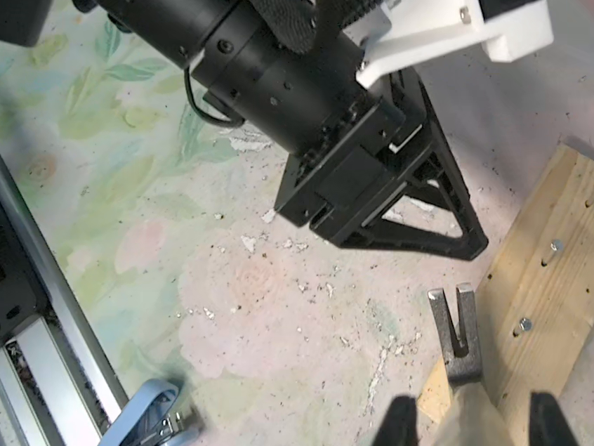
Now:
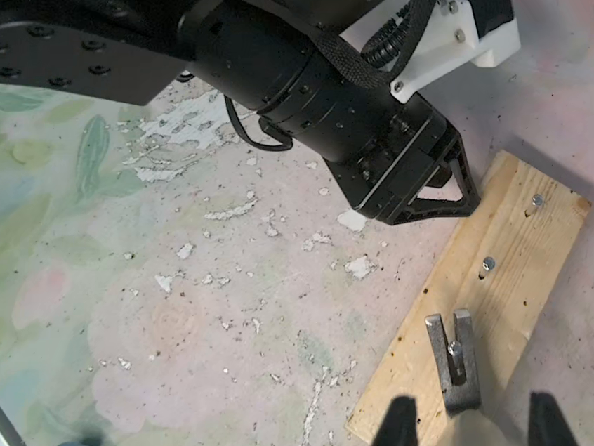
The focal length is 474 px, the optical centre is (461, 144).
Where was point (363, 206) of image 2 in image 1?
moved
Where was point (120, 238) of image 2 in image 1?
[211, 199]
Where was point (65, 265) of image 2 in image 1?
[163, 219]
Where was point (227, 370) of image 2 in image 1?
[301, 329]
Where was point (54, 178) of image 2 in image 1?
[158, 141]
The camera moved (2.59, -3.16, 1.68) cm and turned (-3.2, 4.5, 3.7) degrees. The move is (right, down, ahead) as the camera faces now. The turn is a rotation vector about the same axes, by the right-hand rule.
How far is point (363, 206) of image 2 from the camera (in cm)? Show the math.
Same point in image 1: it moved, so can't triangulate
Depth ≈ 25.9 cm
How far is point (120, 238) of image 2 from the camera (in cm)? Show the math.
Same point in image 1: (211, 199)
Lens distortion: small, but non-square pixels can throw off triangulation
Depth ≈ 36.5 cm
